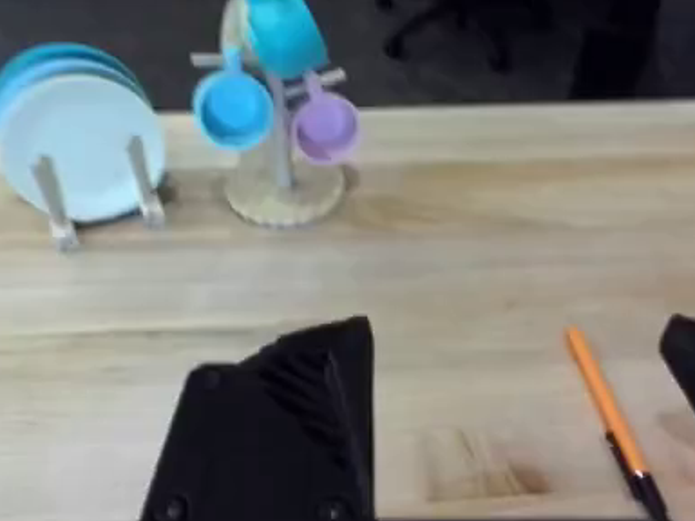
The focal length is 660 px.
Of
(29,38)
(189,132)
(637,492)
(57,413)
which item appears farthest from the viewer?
(29,38)

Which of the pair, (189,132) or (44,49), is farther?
(189,132)

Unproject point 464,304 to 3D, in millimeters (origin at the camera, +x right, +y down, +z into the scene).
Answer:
(85, 32, 478)

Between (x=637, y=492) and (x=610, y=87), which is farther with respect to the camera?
(x=610, y=87)

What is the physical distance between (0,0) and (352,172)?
119.34 inches

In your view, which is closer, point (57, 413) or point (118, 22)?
point (57, 413)

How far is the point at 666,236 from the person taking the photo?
1.725 ft

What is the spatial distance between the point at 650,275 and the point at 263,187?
31.7cm

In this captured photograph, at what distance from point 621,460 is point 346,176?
32.2 cm

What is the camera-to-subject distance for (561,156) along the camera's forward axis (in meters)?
0.601

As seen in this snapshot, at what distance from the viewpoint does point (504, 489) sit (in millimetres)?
379

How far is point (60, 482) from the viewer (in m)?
0.388

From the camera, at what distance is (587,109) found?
2.153ft

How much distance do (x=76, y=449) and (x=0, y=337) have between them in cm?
11.4

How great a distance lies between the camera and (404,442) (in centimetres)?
40.2

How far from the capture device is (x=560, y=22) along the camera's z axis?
264.4 cm

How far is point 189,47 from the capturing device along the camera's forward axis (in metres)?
2.678

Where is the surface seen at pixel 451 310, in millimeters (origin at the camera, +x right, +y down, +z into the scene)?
(76, 36, 474)

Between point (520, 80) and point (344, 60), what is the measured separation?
2.088 ft

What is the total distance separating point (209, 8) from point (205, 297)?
8.924 feet

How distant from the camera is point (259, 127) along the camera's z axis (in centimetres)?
50.0

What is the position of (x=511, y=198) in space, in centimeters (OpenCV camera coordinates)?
(14.0, -5.3, 56.0)

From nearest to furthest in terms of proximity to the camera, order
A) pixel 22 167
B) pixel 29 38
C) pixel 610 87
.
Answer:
1. pixel 22 167
2. pixel 610 87
3. pixel 29 38
